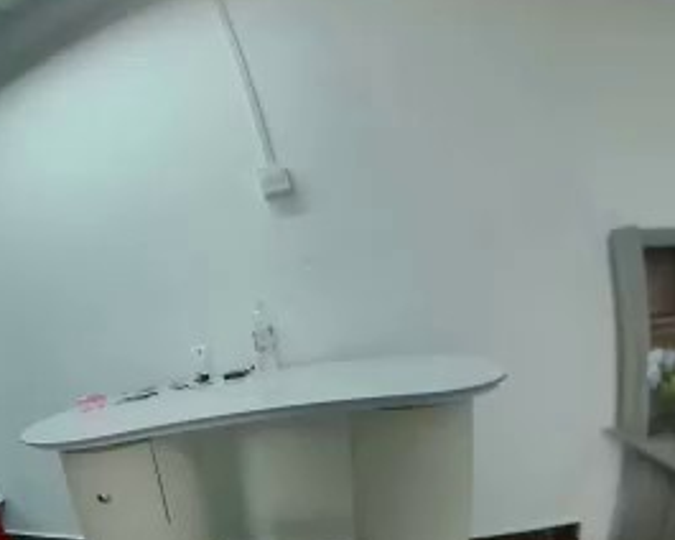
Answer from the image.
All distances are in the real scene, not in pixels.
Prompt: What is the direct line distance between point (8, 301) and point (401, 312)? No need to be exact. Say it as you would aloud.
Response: Five feet

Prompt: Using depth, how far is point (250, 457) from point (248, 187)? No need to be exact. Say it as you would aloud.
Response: Three feet

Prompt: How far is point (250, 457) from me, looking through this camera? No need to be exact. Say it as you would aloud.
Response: Four feet

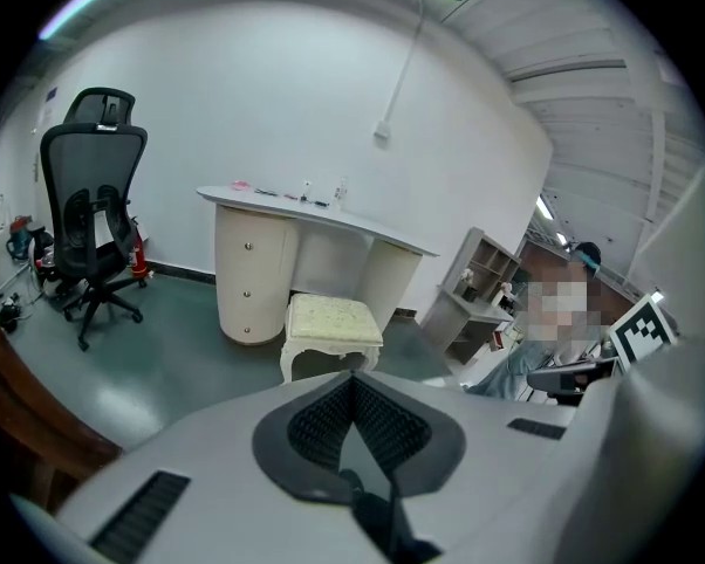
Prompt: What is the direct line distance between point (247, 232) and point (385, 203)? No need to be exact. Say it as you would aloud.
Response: Three feet

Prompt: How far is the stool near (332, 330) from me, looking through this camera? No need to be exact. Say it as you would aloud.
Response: Two feet

